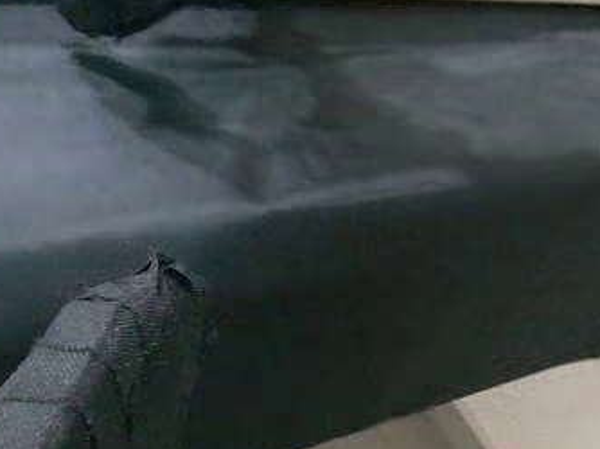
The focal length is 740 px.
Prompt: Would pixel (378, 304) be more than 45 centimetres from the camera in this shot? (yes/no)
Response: No

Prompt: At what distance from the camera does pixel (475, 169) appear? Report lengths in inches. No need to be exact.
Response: It's 10 inches away.

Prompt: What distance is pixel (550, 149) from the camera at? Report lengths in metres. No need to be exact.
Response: 0.27 metres or so.

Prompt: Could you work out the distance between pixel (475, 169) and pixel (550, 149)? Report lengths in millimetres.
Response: 39 millimetres

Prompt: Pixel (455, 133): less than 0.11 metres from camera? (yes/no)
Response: No

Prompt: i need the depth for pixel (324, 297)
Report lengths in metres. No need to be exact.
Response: It's 0.24 metres away.

